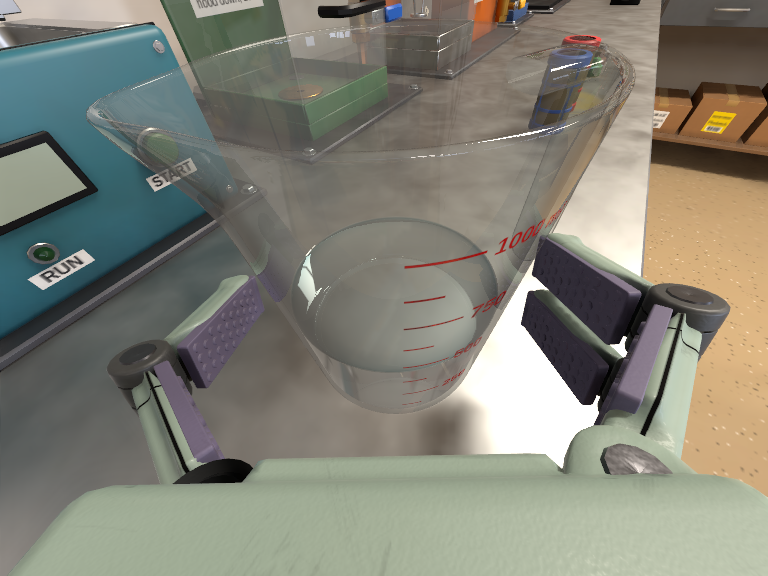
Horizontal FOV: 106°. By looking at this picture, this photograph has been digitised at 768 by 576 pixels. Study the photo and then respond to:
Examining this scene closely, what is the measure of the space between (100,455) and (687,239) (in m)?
2.240

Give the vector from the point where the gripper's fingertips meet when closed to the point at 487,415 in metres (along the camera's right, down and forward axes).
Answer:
(0.051, 0.068, 0.024)

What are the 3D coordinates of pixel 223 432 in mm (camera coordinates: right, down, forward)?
(-86, 78, 156)

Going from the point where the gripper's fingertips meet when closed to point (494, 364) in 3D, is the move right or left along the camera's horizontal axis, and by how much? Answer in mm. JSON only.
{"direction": "right", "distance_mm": 62}

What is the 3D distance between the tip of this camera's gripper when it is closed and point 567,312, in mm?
70

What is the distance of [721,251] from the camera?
1451 mm

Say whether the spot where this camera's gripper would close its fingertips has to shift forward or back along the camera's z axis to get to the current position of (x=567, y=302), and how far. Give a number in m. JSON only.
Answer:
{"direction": "back", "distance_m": 0.029}

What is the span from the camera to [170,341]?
90 millimetres

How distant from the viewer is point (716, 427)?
3.092 feet

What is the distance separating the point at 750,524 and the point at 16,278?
0.319m

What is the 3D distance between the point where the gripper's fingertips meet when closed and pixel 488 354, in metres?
0.087

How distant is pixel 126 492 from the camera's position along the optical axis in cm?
3.6

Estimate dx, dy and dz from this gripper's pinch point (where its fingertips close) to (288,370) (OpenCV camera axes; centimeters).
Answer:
(-6.3, 5.1, 4.7)

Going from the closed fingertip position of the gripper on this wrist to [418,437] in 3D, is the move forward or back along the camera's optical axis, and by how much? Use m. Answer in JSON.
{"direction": "forward", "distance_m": 0.019}

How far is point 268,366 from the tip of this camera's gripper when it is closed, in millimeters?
103

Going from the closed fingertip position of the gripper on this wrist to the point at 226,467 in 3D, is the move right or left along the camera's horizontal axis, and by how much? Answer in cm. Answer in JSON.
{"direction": "left", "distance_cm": 3.2}

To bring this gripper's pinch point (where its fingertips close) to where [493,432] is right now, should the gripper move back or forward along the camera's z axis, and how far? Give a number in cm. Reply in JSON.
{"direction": "forward", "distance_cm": 1.9}

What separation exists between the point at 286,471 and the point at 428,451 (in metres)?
0.123

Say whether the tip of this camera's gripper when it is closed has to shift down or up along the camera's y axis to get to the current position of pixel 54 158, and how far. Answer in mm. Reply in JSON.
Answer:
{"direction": "up", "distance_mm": 80}

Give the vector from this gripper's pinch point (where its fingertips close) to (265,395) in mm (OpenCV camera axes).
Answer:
(-73, 63, 38)
